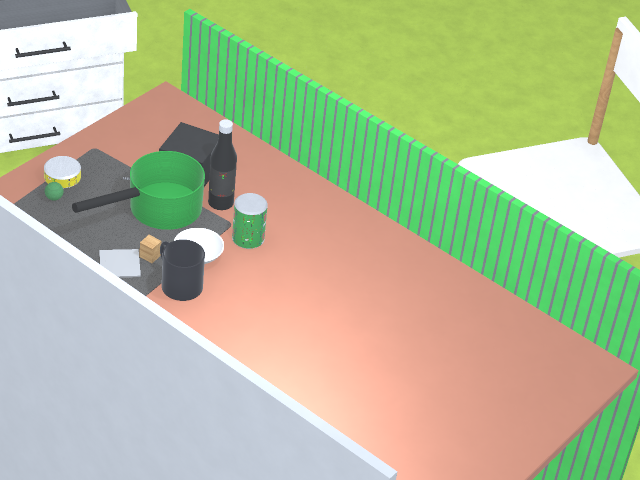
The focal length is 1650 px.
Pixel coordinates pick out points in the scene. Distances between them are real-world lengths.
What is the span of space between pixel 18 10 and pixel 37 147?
0.47 m

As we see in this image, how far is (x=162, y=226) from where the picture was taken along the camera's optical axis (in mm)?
3749

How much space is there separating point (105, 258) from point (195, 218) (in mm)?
244

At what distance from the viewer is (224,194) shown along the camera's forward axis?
379.5cm

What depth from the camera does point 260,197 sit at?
370.3cm

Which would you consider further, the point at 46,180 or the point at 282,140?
the point at 282,140

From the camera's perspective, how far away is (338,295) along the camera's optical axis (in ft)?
11.97

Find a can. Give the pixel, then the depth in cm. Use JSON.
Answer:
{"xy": [249, 220], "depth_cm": 367.3}

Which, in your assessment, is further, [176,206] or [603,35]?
[603,35]

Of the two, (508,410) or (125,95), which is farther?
(125,95)

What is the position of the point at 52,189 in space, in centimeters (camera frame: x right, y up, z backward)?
(-61.0, 11.5, -376.6)

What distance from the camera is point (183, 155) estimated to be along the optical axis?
381.4 centimetres

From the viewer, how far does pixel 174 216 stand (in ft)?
12.24

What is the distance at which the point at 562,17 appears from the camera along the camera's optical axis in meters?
5.69

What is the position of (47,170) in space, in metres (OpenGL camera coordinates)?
(-0.630, 0.161, -3.819)

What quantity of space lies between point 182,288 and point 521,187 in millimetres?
1092

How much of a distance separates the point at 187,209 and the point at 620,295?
3.224 feet

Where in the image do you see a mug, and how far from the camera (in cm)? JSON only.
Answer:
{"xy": [182, 269], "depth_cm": 352.6}

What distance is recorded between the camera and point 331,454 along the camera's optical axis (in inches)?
107.32
